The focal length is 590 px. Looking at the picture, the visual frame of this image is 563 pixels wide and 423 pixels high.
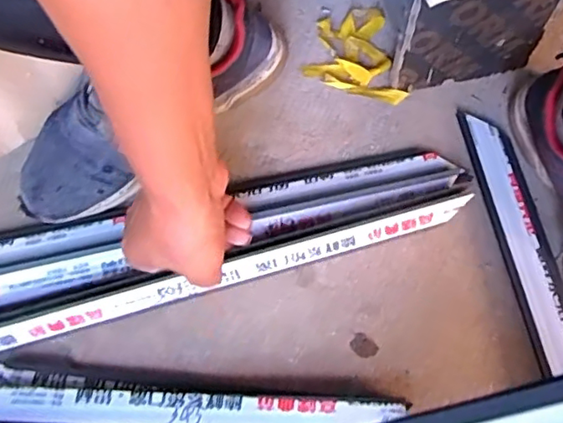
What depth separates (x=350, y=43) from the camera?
603 mm

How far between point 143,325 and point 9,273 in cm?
12.2

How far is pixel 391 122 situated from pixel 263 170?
13.6 cm

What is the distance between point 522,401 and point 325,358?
38.9 cm

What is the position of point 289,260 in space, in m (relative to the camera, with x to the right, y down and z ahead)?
(0.008, 0.042, 0.519)

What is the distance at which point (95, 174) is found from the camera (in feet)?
1.76

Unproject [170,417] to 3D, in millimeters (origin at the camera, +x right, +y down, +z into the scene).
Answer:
(-86, 160, 488)

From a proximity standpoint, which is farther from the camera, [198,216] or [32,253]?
[32,253]

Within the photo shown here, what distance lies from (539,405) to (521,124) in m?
0.46

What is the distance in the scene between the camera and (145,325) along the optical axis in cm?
53.3

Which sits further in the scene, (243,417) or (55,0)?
(243,417)

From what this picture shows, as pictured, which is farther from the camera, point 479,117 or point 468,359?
point 479,117

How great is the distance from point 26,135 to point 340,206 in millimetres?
315

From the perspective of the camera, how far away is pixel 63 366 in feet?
1.72

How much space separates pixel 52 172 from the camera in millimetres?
537

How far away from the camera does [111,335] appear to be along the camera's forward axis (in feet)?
1.74

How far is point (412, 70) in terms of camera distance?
55.0cm

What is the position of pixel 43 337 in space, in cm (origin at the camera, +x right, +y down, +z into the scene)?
(-19.6, 10.3, 51.8)

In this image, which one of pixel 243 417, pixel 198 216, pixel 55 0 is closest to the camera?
pixel 55 0

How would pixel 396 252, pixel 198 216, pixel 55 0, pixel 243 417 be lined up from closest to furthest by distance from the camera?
pixel 55 0, pixel 198 216, pixel 243 417, pixel 396 252

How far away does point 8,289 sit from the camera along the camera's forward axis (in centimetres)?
52.8

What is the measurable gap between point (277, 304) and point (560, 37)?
0.40 m

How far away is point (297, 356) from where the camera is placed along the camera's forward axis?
1.687 ft
